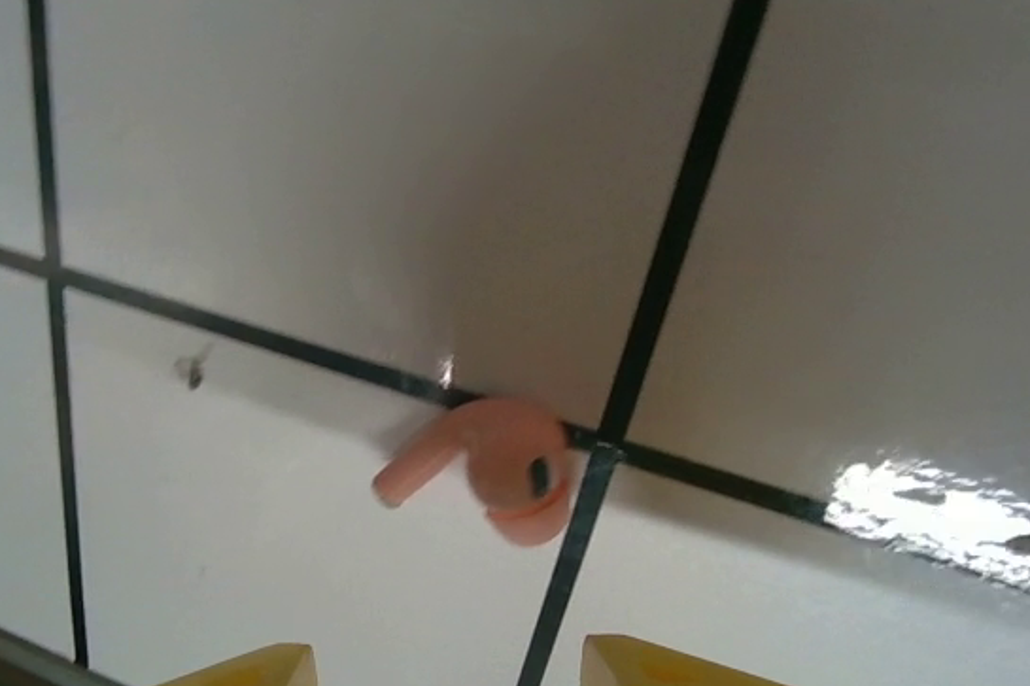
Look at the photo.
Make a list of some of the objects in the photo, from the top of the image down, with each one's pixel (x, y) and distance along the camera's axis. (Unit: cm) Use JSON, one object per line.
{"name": "small dead insect", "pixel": [189, 369], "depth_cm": 13.0}
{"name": "pink wireless earbud", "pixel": [518, 465], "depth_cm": 10.3}

